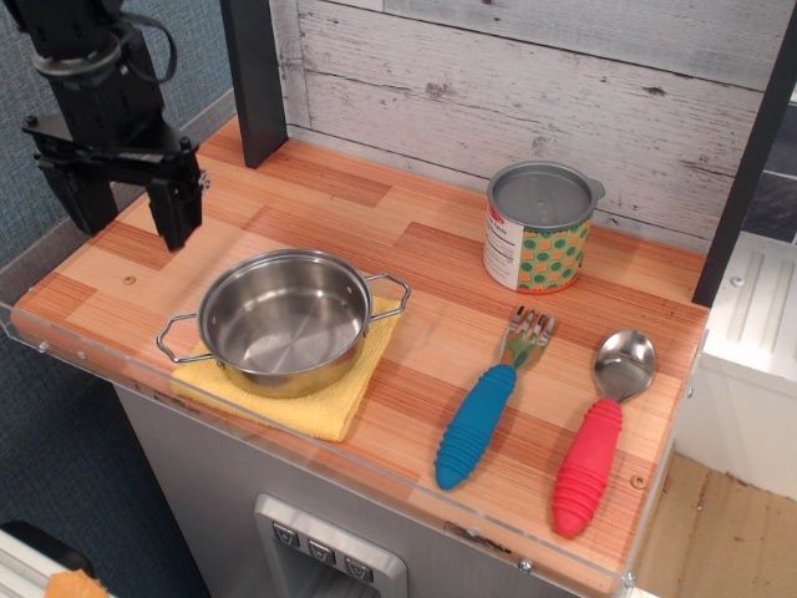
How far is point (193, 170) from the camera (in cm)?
38.7
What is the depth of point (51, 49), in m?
0.35
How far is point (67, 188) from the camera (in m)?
0.41
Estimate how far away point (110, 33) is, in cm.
36.6
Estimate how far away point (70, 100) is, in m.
0.37
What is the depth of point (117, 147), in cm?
37.9
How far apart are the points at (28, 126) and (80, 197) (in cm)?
4.4
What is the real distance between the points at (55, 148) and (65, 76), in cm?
6.7
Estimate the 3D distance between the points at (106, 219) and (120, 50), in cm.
11.6
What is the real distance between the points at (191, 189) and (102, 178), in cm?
5.5
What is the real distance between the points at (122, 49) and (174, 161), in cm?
5.8
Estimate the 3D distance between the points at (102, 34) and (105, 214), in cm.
11.8
